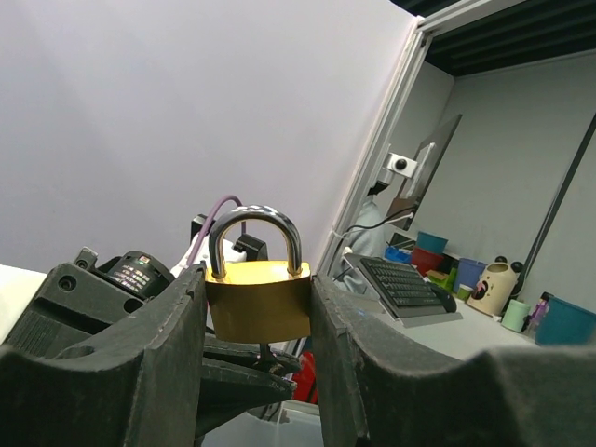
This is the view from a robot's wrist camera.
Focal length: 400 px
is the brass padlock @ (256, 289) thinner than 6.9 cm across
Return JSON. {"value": true}
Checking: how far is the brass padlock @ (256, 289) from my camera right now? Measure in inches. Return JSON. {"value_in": 5.0}
